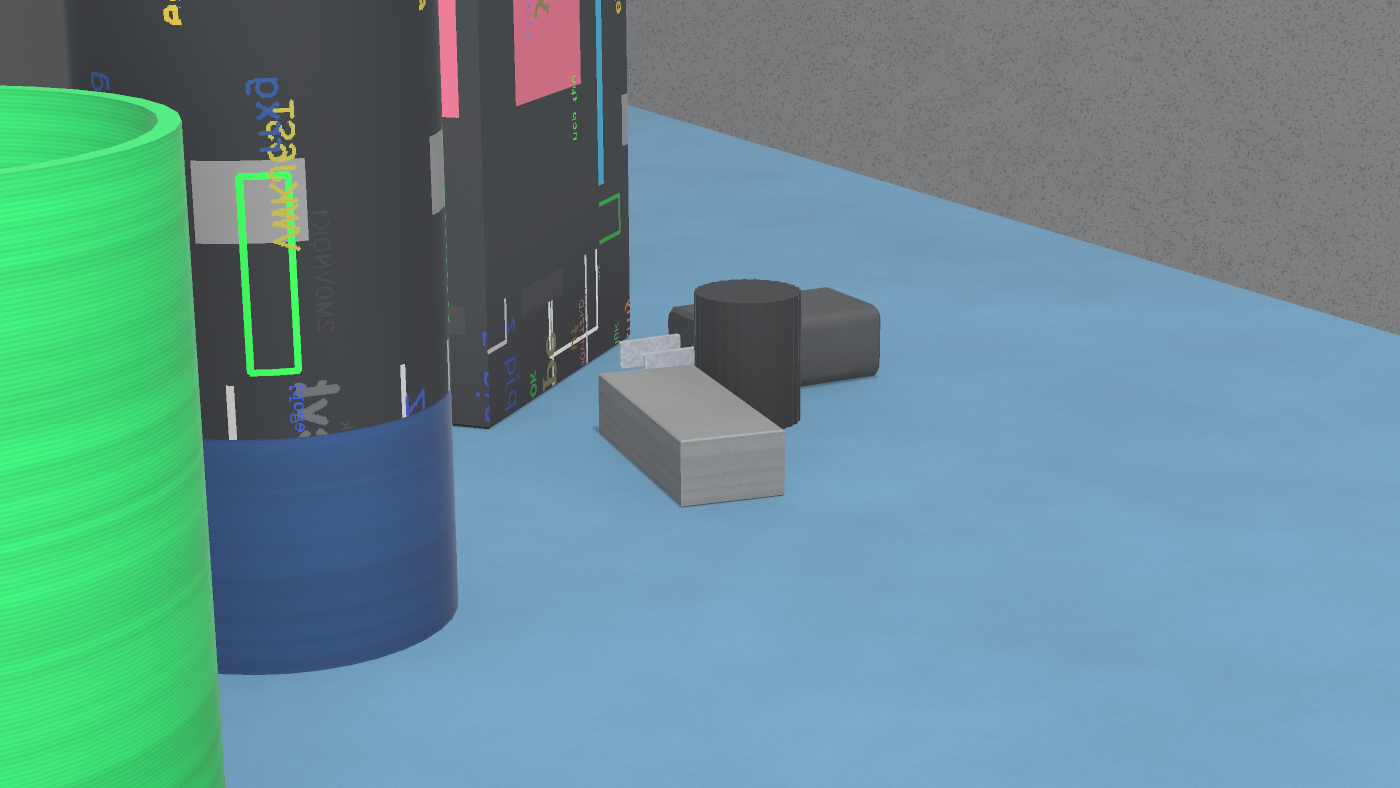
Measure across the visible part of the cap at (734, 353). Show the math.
Real size ~ 2.3 cm
Endpoints: (694, 353), (800, 354)
Size in pixels = sqrt((800 - 694)**2 + (354 - 353)**2) = 106 px
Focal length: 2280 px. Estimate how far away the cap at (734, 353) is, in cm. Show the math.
Depth = focal length * real size / size in pixels = 2280 * 2.3 / 106 = 49.5 cm
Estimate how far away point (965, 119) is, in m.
2.99
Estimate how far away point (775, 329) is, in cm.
49.8
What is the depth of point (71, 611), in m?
0.28
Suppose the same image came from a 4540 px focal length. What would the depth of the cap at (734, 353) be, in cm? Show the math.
Depth = focal length * real size / size in pixels = 4540 * 2.3 / 106 = 98.5 cm
